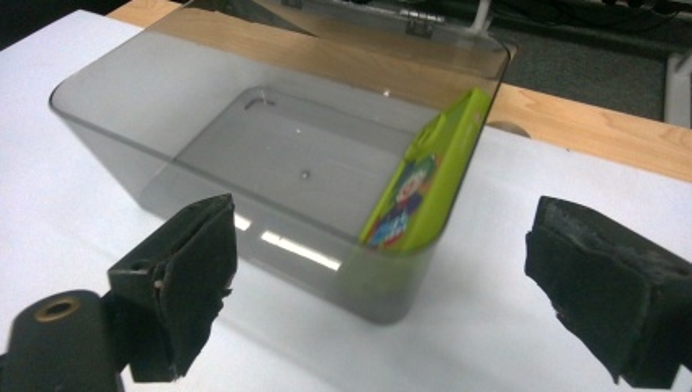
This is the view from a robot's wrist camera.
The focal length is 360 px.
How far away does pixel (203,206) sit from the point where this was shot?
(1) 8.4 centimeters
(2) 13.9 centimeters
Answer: (1) 8.4 centimeters
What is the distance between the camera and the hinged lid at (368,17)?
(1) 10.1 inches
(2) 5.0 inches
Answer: (1) 10.1 inches
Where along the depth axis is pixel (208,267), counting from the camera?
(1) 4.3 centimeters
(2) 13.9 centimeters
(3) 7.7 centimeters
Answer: (3) 7.7 centimeters
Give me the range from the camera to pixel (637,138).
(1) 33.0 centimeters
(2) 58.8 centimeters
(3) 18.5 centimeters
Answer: (1) 33.0 centimeters
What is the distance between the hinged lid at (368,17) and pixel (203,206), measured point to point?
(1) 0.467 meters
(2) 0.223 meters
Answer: (2) 0.223 meters
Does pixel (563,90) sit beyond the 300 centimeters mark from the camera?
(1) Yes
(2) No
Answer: (2) No
